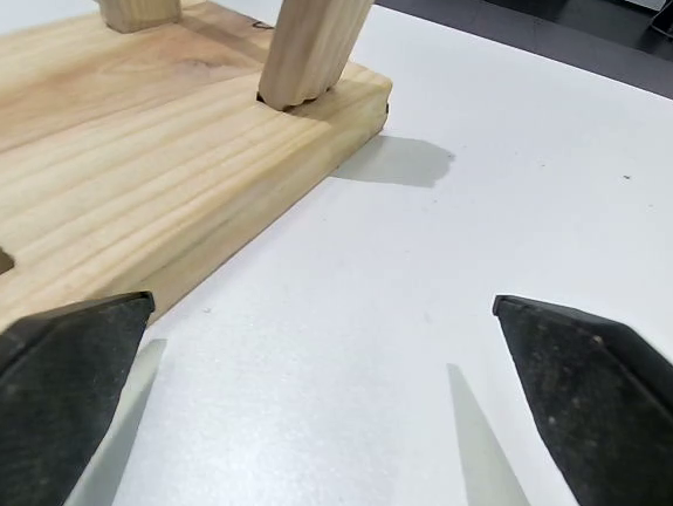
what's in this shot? A wrist-camera view of a pale wooden board with wooden pieces standing up from it, on a white surface, with two dark gripper fingers at the bottom edges.
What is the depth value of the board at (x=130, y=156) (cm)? 11.4 cm.
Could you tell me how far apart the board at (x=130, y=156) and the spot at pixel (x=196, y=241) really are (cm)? 3.6 cm.
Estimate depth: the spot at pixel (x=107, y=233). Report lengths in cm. 9.4 cm.
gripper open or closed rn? It's open.
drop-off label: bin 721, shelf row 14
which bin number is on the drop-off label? Bin 721
